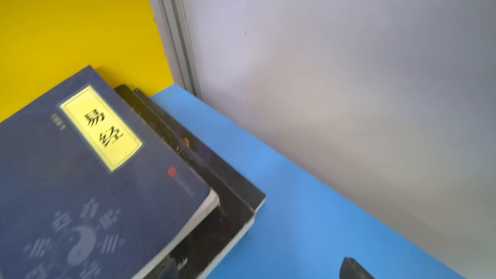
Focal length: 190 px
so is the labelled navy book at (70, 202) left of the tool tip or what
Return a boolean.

True

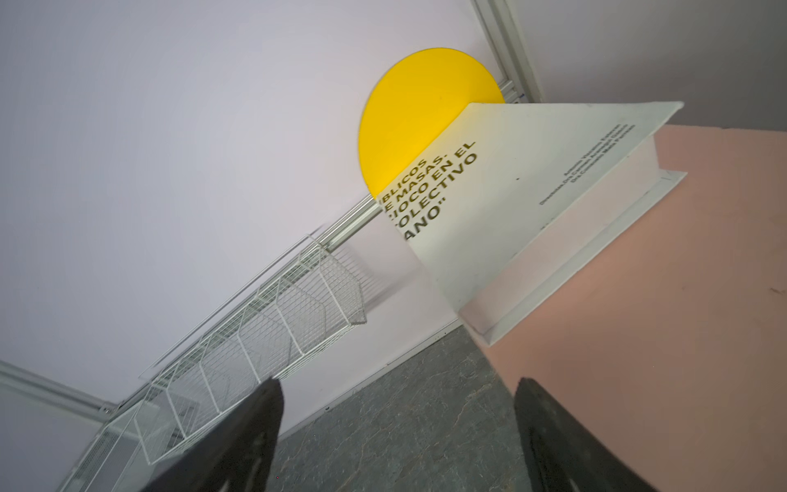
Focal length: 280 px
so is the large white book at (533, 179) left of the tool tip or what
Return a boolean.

False

